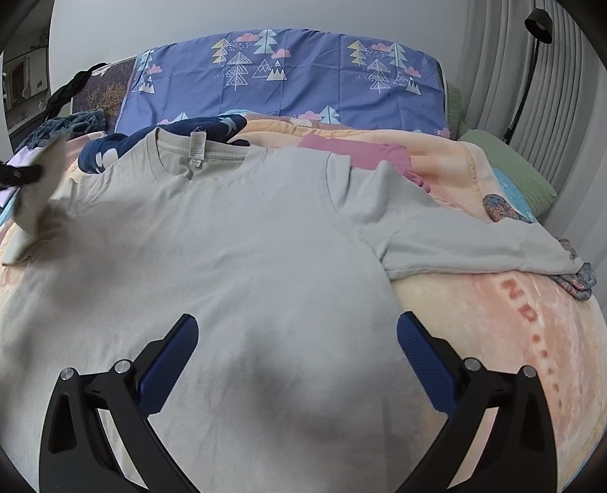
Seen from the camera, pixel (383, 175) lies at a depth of 278 mm.
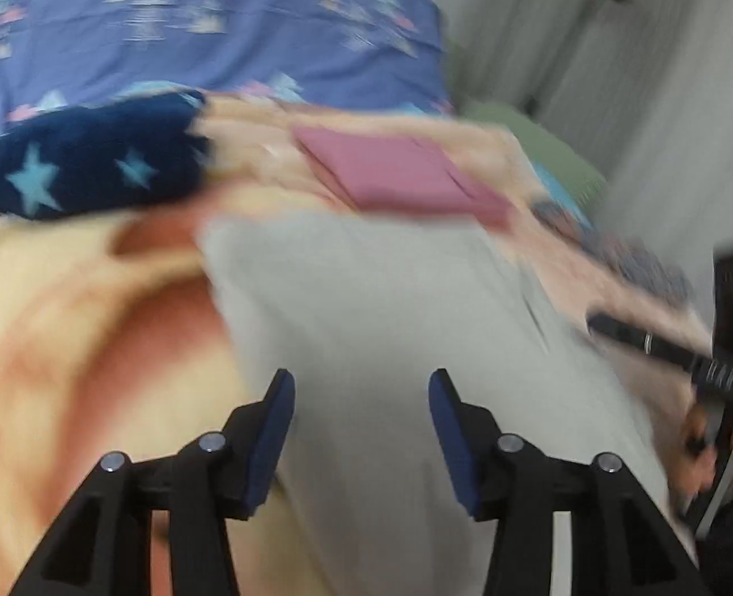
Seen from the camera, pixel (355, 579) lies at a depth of 98 mm.
